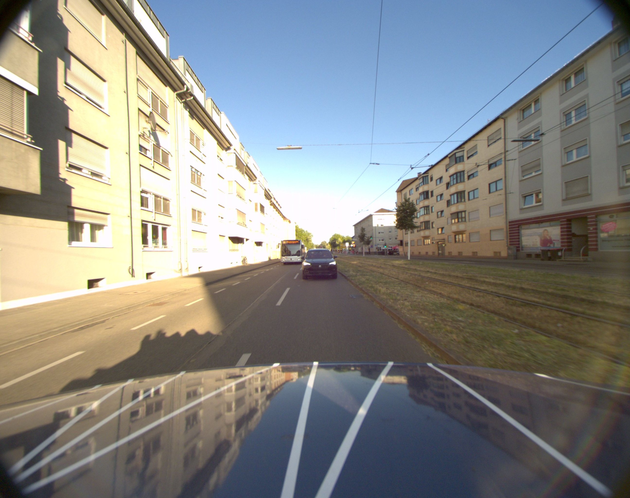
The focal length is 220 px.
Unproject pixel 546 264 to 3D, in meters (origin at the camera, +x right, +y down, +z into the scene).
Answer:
(18.21, 1.00, 17.49)

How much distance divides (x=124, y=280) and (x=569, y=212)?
30.3 meters

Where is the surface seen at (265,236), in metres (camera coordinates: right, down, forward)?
(-7.69, -2.20, 33.53)

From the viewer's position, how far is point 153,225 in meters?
11.7

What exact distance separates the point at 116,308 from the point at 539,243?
30.2 meters

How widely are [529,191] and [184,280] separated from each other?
30076mm

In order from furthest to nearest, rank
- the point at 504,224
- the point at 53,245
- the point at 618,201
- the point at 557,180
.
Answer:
the point at 504,224 → the point at 557,180 → the point at 618,201 → the point at 53,245

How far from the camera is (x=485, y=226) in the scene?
26.8m

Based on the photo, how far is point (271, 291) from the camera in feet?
30.1

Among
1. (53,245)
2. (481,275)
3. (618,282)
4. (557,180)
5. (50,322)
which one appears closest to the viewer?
(50,322)

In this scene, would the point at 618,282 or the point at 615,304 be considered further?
the point at 618,282

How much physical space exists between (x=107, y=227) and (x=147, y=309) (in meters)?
4.72

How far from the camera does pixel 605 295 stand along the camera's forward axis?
20.8 ft

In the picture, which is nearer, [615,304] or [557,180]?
[615,304]

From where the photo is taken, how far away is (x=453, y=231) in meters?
32.2

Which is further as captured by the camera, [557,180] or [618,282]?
[557,180]

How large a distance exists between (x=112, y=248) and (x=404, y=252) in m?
52.3

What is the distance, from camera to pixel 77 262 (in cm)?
775

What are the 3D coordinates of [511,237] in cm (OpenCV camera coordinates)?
(2056, -146, 2327)

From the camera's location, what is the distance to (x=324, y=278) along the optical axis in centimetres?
1301

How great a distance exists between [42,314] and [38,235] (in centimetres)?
252

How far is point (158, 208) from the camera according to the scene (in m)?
12.0

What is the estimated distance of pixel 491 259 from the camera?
24.9 meters
